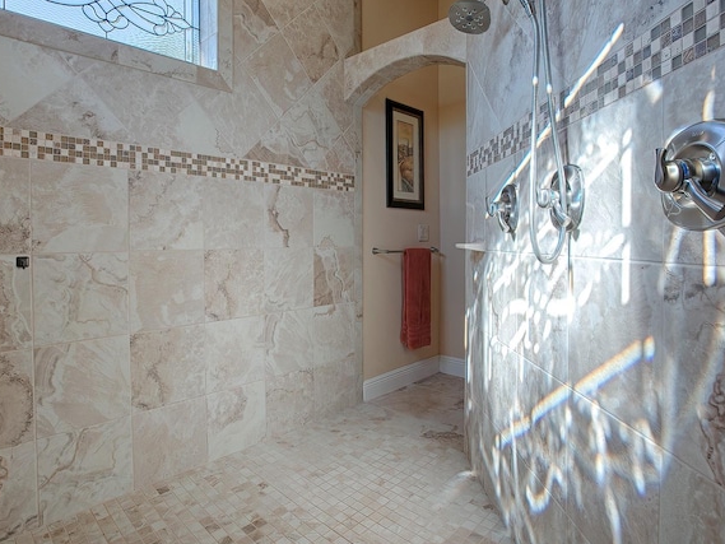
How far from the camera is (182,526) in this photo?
165 cm

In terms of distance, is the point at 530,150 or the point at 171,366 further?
the point at 171,366

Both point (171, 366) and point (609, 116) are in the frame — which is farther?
point (171, 366)

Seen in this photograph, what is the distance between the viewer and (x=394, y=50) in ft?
7.95

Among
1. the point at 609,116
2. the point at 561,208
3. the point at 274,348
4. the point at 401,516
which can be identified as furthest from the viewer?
the point at 274,348

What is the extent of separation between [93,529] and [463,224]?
116 inches

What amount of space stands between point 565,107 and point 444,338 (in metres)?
2.67

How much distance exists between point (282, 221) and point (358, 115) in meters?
0.95

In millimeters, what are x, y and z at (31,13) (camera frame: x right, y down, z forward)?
(-1284, -1002, 1584)

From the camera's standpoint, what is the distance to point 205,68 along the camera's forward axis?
2032mm

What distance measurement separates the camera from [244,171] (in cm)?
220

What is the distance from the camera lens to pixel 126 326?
184 centimetres

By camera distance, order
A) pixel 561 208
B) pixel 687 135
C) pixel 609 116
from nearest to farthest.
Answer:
pixel 687 135, pixel 609 116, pixel 561 208

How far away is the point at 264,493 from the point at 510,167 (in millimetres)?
1688

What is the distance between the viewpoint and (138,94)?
182cm

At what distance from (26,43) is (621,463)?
228cm

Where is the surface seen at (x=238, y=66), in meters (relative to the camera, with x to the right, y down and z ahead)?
(-0.64, -1.06, 2.15)

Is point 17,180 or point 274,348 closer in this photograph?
point 17,180

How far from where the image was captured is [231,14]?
211 centimetres

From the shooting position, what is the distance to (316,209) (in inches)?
101

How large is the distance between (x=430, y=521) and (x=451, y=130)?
2.79m

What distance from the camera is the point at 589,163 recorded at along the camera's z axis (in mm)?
1044

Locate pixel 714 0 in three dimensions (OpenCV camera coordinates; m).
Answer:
(0.56, -0.43, 0.68)
